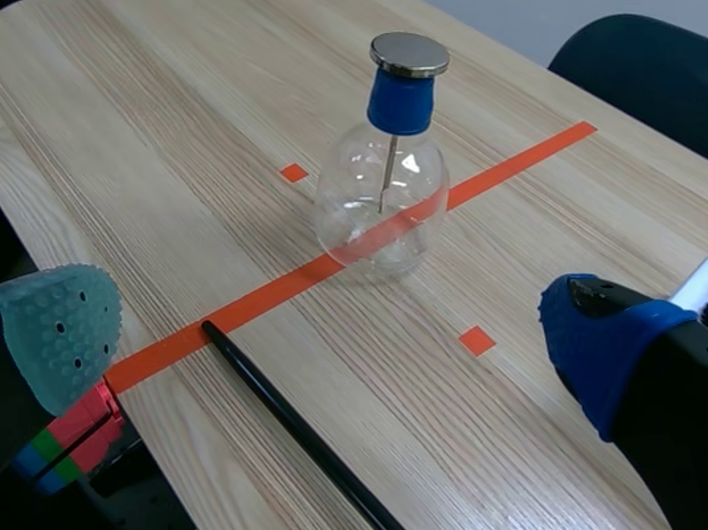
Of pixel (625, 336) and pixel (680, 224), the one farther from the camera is pixel (680, 224).
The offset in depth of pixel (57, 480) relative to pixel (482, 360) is -0.066 m.
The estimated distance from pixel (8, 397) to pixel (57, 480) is 0.240 m.
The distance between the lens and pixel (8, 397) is 0.084 m.
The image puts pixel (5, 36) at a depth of 0.564 m.
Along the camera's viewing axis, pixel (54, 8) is 0.616 m out.
